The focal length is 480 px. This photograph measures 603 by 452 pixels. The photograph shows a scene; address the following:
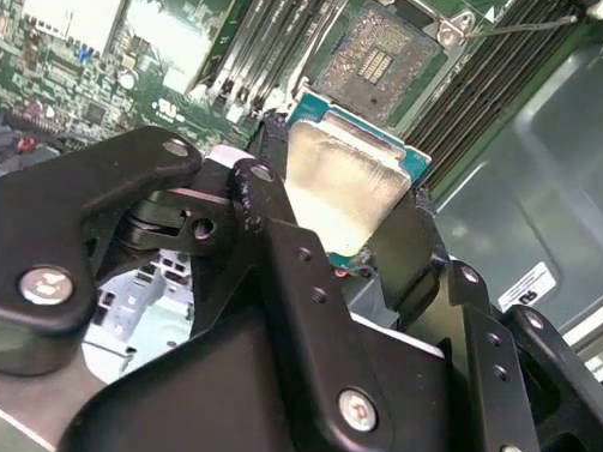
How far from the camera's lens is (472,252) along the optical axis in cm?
27.1

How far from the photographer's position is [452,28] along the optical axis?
0.820 ft

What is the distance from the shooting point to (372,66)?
26.5 centimetres

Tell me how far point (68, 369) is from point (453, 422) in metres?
0.058

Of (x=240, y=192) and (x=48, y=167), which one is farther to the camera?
(x=240, y=192)

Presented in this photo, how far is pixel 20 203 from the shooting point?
0.228 ft

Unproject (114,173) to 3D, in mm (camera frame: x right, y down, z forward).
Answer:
(-34, -10, 86)

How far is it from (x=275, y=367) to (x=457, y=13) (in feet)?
0.791

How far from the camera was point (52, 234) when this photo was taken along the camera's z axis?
67mm

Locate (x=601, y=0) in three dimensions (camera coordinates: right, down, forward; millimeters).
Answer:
(152, -114, 232)

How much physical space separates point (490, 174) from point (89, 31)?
0.803 feet

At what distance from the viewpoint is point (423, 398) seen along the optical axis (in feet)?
0.264

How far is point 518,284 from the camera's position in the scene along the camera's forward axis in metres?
0.230

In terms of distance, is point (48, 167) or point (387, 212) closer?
point (48, 167)

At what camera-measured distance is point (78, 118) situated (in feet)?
0.967

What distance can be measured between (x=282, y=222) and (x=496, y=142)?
0.242 meters

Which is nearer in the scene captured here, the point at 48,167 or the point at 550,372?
the point at 48,167

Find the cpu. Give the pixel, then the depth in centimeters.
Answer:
[341,191], 14.9 centimeters
